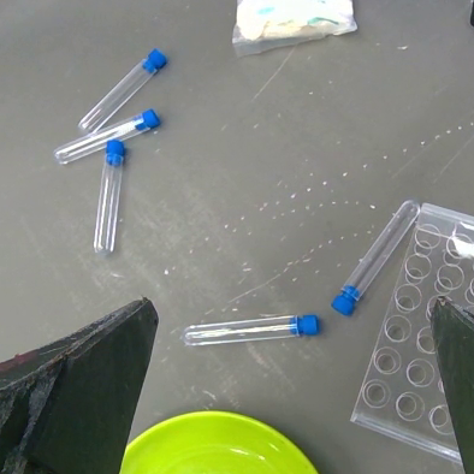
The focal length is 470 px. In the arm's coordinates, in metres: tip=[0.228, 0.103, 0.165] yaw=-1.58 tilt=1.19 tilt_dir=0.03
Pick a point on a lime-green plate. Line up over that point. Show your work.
Lime-green plate: pixel (203, 473)
Spot straight below the gripper: (322, 361)
Gap right in the image: about -0.073 m
Gap up in the image: about -0.066 m
Image right, in the arm's axes = (cos(yaw), sin(yaw)) = (cos(-1.58), sin(-1.58)) = (-0.009, -1.000)
Image up, in the arm's axes = (-sin(yaw), cos(yaw)) = (1.000, -0.009)
Move = gap right * image right + gap up * image up = -0.073 * (-0.009, -1.000) + (-0.066) * (1.000, -0.009) = (-0.065, 0.074) m
Goal = tip + move = (0.228, 0.103) + (-0.065, 0.074) = (0.163, 0.177) m
Distance to move = sqrt((-0.065)^2 + 0.074^2) = 0.098 m
Lined up before the move (within 0.02 m)? 0.098 >= 0.02, so no
